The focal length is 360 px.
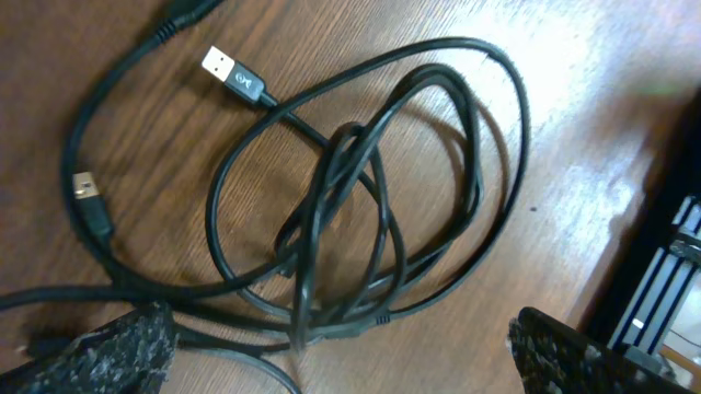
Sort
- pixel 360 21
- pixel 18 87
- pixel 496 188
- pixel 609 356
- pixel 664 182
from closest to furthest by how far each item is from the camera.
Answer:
pixel 609 356 < pixel 18 87 < pixel 360 21 < pixel 496 188 < pixel 664 182

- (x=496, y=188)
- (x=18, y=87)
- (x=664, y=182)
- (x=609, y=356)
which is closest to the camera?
(x=609, y=356)

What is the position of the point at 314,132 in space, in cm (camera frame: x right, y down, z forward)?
(-2.0, -3.7, 20.1)

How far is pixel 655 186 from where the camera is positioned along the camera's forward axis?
297 millimetres

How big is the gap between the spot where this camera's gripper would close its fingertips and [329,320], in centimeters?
13.2

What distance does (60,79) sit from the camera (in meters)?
0.164

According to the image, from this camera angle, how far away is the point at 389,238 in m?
0.227

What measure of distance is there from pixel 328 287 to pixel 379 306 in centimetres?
3.6

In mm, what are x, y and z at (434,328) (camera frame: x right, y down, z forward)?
(58, 92, 247)

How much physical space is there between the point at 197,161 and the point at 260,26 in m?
0.078

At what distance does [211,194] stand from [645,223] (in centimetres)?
34.1

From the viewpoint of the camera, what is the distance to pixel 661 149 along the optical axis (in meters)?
0.293

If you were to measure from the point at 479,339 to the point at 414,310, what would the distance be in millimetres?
65

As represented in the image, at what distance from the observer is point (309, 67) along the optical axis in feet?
0.647

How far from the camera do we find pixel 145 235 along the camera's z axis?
0.184 m

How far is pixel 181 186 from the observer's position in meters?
0.186

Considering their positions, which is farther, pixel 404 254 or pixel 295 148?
pixel 404 254

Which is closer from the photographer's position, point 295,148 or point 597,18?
point 295,148

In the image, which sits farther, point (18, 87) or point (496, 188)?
point (496, 188)

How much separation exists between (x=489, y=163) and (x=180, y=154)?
0.192 m

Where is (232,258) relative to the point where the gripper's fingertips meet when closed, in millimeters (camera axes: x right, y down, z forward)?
(-65, 1, 104)

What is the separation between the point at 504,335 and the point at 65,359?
27.6cm

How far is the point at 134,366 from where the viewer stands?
0.253ft

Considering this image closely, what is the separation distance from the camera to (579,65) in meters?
0.254

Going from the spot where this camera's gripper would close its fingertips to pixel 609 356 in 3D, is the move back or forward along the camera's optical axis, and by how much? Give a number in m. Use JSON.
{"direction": "back", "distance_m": 0.028}

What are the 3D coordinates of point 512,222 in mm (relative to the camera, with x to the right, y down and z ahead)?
(116, 18, 255)

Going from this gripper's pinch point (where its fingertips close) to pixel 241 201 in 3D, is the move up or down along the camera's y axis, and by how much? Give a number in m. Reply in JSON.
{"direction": "up", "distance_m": 0.031}
